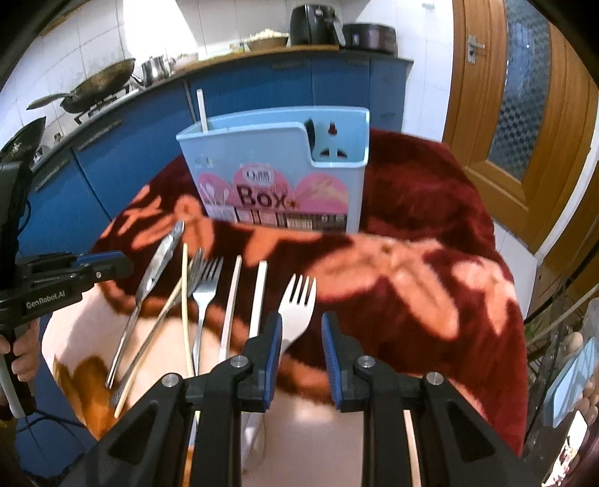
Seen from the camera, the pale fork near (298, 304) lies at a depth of 176 mm.
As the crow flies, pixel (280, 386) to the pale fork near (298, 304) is 64 mm.
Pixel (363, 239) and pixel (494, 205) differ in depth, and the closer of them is pixel (363, 239).
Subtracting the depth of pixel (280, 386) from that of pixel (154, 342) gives 25 mm.
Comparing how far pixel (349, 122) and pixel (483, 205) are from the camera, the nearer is pixel (349, 122).
